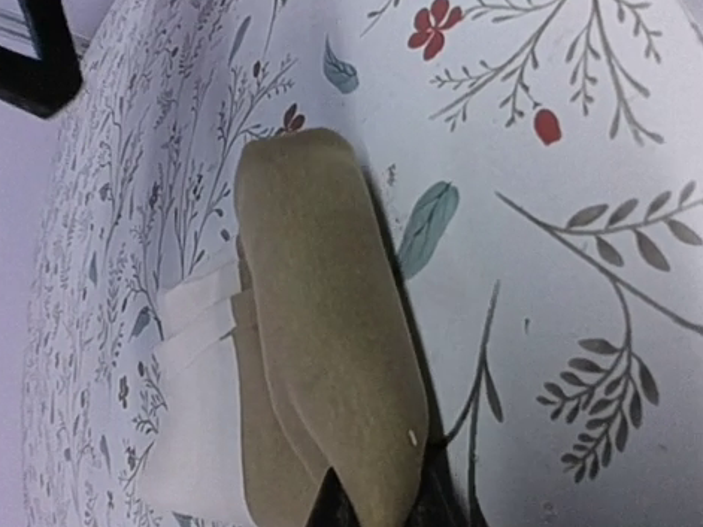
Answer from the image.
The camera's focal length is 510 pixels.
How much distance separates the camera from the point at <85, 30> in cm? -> 70.2
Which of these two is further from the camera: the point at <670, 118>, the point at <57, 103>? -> point at <57, 103>
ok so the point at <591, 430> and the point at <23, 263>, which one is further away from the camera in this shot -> point at <23, 263>
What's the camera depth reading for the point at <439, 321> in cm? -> 10.7
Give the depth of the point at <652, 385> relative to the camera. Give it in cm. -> 7.2
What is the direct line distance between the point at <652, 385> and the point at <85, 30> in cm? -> 89.3
